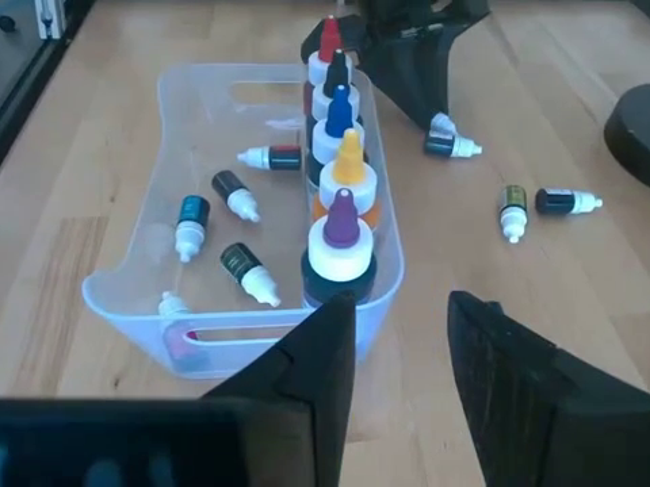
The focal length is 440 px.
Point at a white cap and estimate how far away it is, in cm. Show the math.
Pixel: (259, 284)
Edges: (247, 271), (279, 303)
Apparent size = sqrt((279 - 247)**2 + (303 - 271)**2) = 45 px
Actual size ~ 2.7 cm
Depth = focal length * actual size / apparent size = 440 * 2.7 / 45 = 26.4 cm
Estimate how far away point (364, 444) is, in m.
0.23
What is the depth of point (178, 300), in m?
0.25
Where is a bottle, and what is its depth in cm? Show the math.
Pixel: (195, 204)
Edges: (184, 262), (197, 195)
Apparent size = sqrt((197 - 184)**2 + (262 - 195)**2) = 68 px
Actual size ~ 4.7 cm
Depth = focal length * actual size / apparent size = 440 * 4.7 / 68 = 30.4 cm
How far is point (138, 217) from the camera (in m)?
0.31
